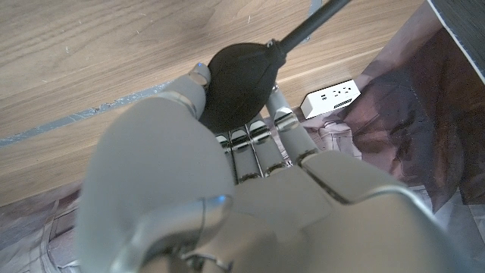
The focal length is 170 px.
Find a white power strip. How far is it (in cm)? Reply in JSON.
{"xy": [323, 101], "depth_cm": 47.2}
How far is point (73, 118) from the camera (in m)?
0.29
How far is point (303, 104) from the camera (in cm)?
51.5
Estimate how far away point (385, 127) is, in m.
0.52
